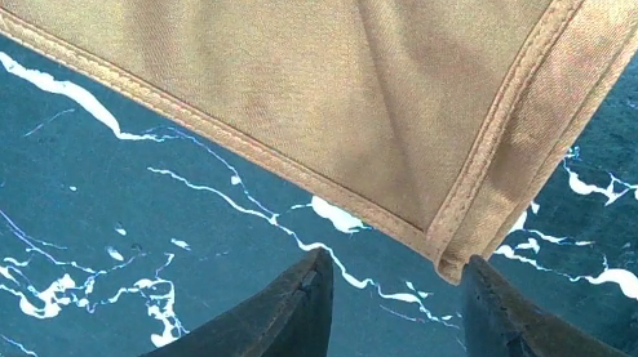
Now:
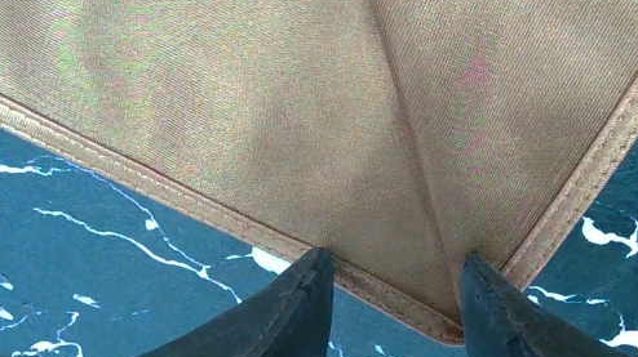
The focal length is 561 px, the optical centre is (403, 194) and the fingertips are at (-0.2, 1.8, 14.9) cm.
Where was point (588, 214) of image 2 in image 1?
[572, 170]
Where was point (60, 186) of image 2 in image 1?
[169, 150]
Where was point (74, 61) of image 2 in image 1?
[190, 50]
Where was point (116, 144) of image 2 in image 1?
[215, 112]
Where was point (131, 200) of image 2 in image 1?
[221, 160]
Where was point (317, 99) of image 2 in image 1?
[364, 78]
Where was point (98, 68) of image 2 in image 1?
[207, 55]
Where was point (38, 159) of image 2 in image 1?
[155, 128]
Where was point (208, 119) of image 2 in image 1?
[285, 92]
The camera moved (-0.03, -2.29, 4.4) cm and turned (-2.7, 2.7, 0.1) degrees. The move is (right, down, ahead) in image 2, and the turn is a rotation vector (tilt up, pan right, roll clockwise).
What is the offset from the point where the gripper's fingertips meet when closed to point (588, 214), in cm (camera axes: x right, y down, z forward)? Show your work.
Match in image 1: (572, 170)
Lens distortion: small
With the camera's turn undone = (572, 170) rotated by (2.7, -2.7, -0.1) degrees = (544, 144)
Shift in y = 144 - 214 = -70 px
Pixels from centre = 144 - 194 = -50 px
Depth = (focal length * move down - pixels from centre * move ahead) / shift = (561 * (-2.29) - (-50) * 4.4) / (-70) = (-1284.69 - (-220)) / (-70) = -1064.69 / (-70) = 15.2 cm
Right of the camera = (x - centre x) * depth / focal length = (588 - 403) * 15.2 / 561 = 5.0 cm
Down from the camera = (y - centre y) * depth / focal length = (214 - 194) * 15.2 / 561 = 0.5 cm
Offset = (right, down, depth) - fingertips = (5.0, 0.5, 15.2) - (-0.2, 1.8, 14.9) = (5.2, -1.3, 0.3) cm
Between the fingers? no
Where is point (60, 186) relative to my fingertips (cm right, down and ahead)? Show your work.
Match in image 1: (169, 150)
Lens distortion: small
With the camera's turn undone = (169, 150) rotated by (2.7, -2.7, -0.1) degrees = (136, 122)
Shift in x = 136 - 60 = 76 px
Pixels from centre = 136 - 403 = -267 px
Depth = (focal length * move right - pixels from centre * move ahead) / shift = (561 * (-0.03) - (-267) * 4.4) / 76 = (-16.83 - (-1174.8)) / 76 = 1157.97 / 76 = 15.2 cm
Right of the camera ≈ -9.5 cm
Down from the camera ≈ -0.2 cm
Offset = (right, down, depth) - fingertips = (-9.5, -0.2, 15.2) - (-0.2, 1.8, 14.9) = (-9.3, -2.0, 0.3) cm
Between the fingers? no
